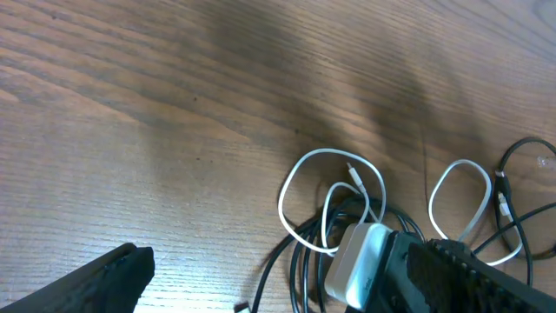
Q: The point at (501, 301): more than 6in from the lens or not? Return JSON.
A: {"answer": false}
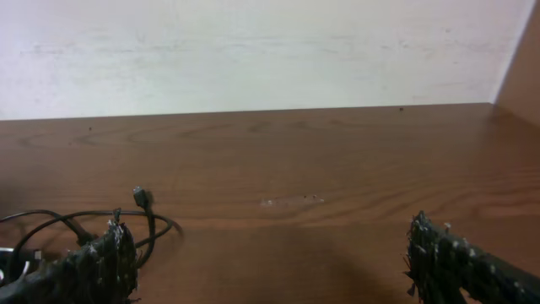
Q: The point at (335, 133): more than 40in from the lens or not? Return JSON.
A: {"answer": false}
